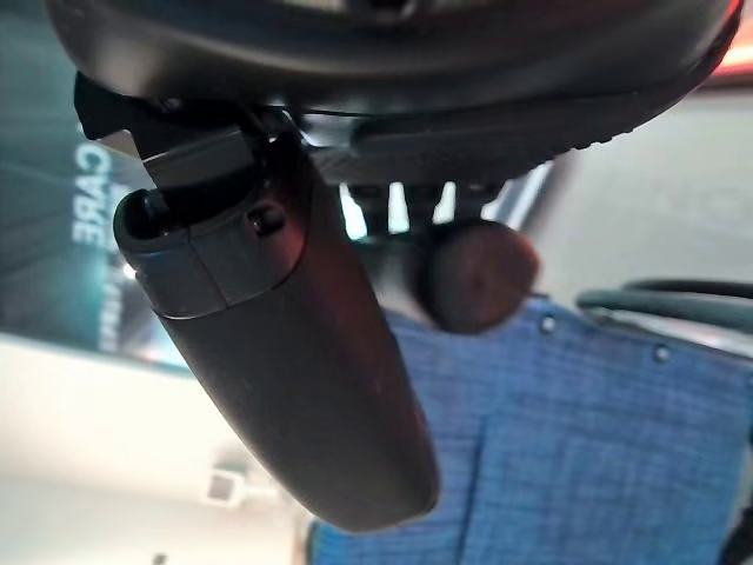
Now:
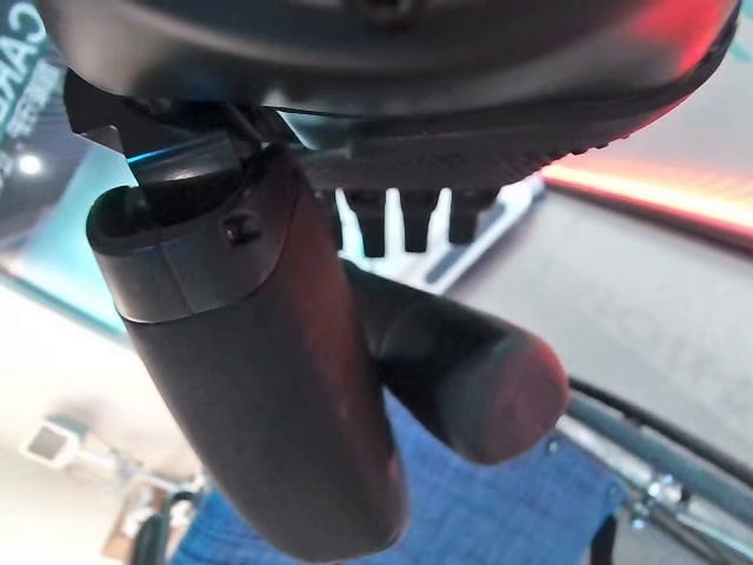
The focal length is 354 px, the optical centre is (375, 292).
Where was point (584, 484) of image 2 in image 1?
[715, 382]
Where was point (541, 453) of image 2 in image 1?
[651, 363]
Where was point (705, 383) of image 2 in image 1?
out of view
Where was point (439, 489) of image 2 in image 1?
[548, 423]
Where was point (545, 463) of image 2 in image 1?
[659, 372]
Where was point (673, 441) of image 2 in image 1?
out of view
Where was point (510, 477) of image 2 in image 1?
[623, 395]
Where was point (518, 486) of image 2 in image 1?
[636, 402]
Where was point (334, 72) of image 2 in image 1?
on the gripper
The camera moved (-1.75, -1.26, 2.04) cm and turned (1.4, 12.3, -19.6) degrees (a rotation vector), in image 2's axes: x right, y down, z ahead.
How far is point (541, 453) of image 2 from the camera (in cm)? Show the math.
Match in image 1: (651, 363)
Lens distortion: small
With the camera's turn undone = (651, 363) rotated by (-1.4, -12.3, 19.6) degrees = (513, 430)
Disparity in x = 513 - 541 = -28 px
Pixels from centre = 513 - 375 = 138 px
Depth = (focal length * move right - pixels from centre * move ahead) / disparity = (354 * (-1.75) - 138 * 2.04) / (-28) = (-619.5 - 281.52) / (-28) = -901.02 / (-28) = 32.2 cm
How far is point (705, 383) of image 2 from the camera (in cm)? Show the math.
Match in image 1: out of view, so can't triangulate
Estimated depth ~ 67.2 cm
